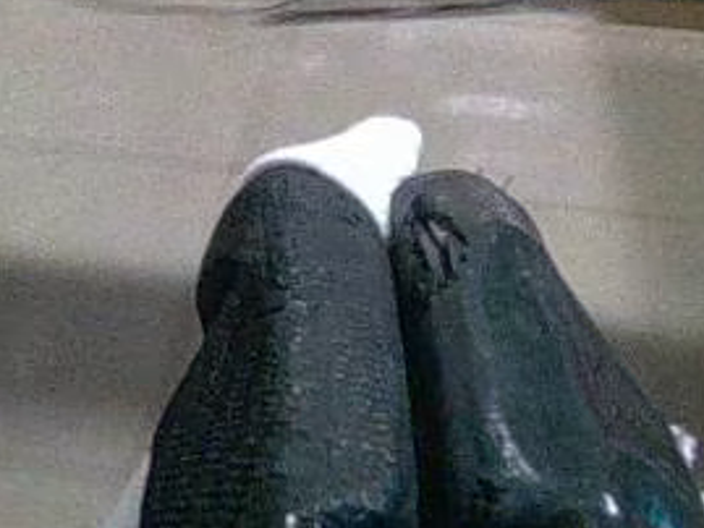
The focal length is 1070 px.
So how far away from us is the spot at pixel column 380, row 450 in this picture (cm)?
6.2 centimeters.
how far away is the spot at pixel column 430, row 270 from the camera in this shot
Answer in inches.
3.1 inches.
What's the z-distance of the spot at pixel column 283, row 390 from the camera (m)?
0.064 meters.
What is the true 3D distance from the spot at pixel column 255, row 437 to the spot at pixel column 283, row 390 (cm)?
0.3 centimeters.
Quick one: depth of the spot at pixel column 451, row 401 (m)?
0.067 meters.
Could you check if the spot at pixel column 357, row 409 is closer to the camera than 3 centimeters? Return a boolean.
False
